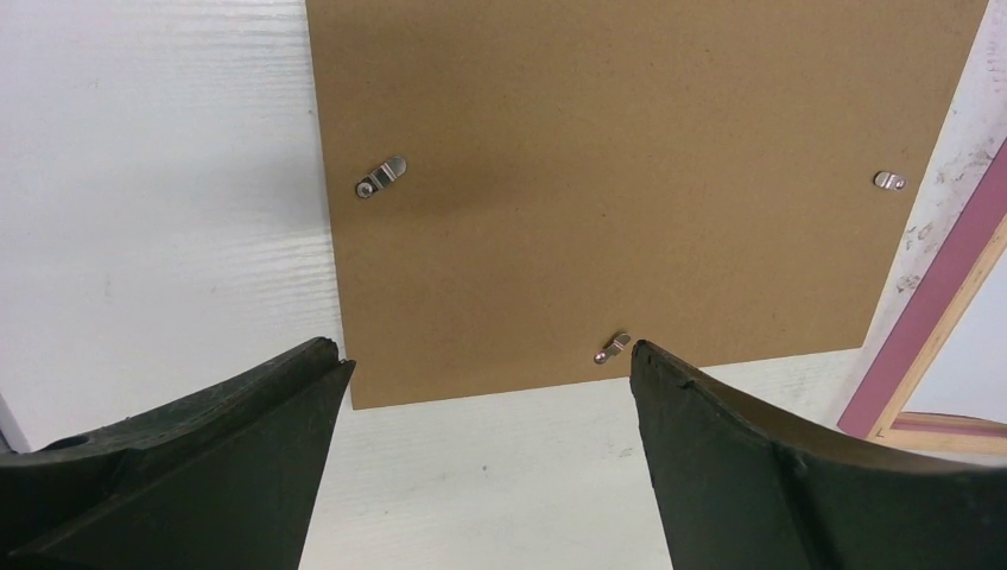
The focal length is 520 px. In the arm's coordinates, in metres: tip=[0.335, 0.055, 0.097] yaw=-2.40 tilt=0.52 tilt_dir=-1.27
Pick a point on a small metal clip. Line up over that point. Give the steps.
Small metal clip: at (390, 171)
Spot straight below the gripper: (444, 251)
Offset right in the image: about -0.020 m
Offset up in the image: about 0.036 m
Image right, in the arm's axes = (cos(yaw), sin(yaw)) = (cos(-2.40), sin(-2.40)) = (-0.737, -0.675)
Image up, in the arm's axes = (-sin(yaw), cos(yaw)) = (0.675, -0.737)
Move = offset right * image right + offset up * image up = -0.020 * (-0.737, -0.675) + 0.036 * (0.675, -0.737) = (0.039, -0.013) m
Goal = tip + move = (0.335, 0.055) + (0.039, -0.013) = (0.374, 0.042) m
Length of the move = sqrt(0.039^2 + (-0.013)^2) = 0.041 m
Lined up before moving (within 0.02 m)? 0.041 >= 0.02, so no
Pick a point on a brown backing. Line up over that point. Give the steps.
Brown backing: at (645, 143)
Spot straight below the gripper: (444, 251)
Offset right in the image: about 0.092 m
Offset up in the image: about 0.044 m
Image right, in the arm's axes = (cos(yaw), sin(yaw)) = (cos(-2.40), sin(-2.40)) = (-0.737, -0.675)
Image up, in the arm's axes = (-sin(yaw), cos(yaw)) = (0.675, -0.737)
Move = offset right * image right + offset up * image up = 0.092 * (-0.737, -0.675) + 0.044 * (0.675, -0.737) = (-0.038, -0.095) m
Goal = tip + move = (0.335, 0.055) + (-0.038, -0.095) = (0.297, -0.040) m
Length of the move = sqrt((-0.038)^2 + (-0.095)^2) = 0.102 m
Lined up before moving (within 0.02 m)? 0.102 >= 0.02, so no
